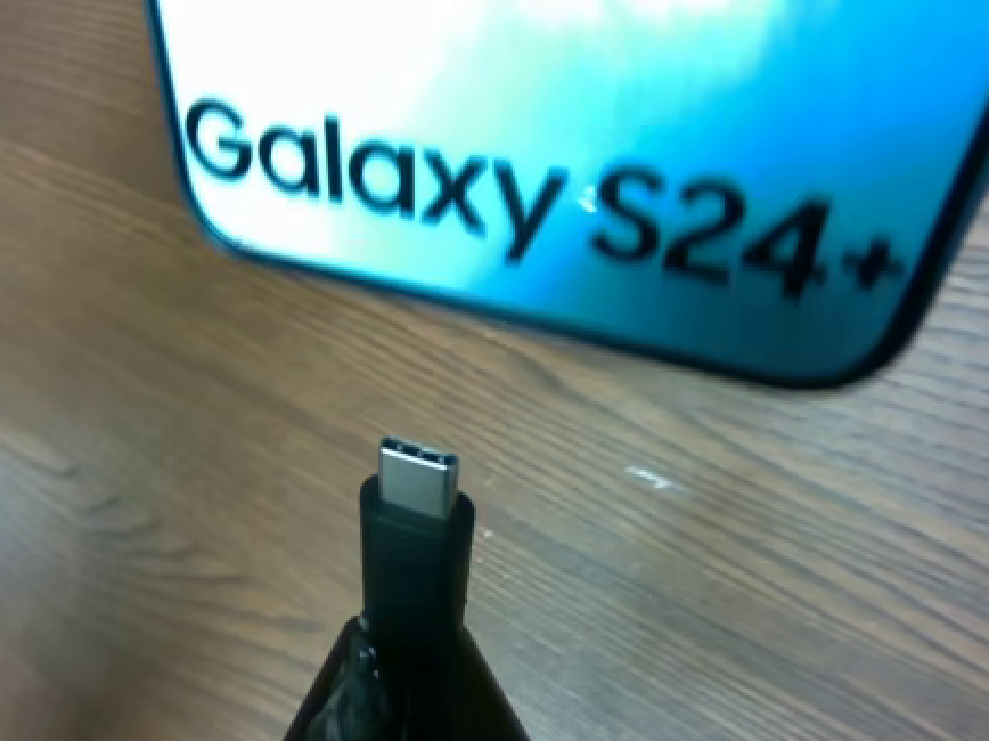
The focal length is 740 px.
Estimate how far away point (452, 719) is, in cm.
6.7
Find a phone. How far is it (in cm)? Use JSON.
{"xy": [657, 165], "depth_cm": 5.7}
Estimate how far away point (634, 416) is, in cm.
30.8
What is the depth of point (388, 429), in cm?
35.3
